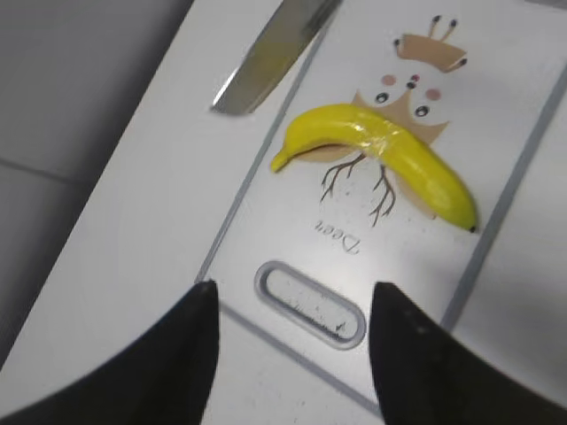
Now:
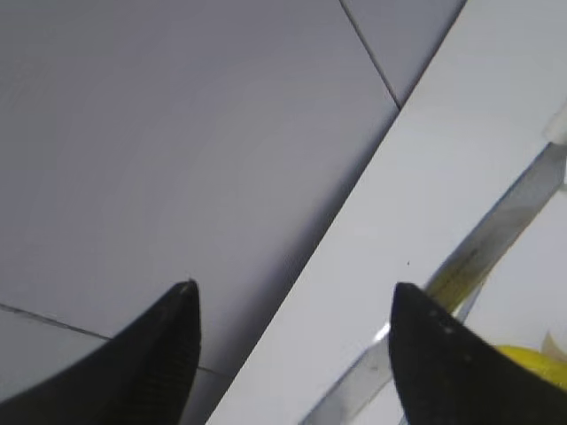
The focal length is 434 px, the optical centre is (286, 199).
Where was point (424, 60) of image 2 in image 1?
out of view
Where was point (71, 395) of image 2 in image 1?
on the gripper
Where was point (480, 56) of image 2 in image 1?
out of view
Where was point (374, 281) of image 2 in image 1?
[224, 74]
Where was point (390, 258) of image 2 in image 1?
[238, 51]
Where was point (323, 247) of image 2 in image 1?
[175, 49]
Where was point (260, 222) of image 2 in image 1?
[102, 21]
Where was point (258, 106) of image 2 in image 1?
out of view
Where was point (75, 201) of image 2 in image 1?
out of view
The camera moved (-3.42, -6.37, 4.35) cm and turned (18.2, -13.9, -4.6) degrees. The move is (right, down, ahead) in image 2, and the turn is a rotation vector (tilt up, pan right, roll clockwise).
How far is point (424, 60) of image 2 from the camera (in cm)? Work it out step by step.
Same point in image 1: out of view, so can't triangulate
Depth by eye ~ 55.5 cm
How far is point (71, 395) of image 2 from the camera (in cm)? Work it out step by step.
Same point in image 1: it moves with the camera, so can't triangulate
Depth by eye ~ 6.7 cm
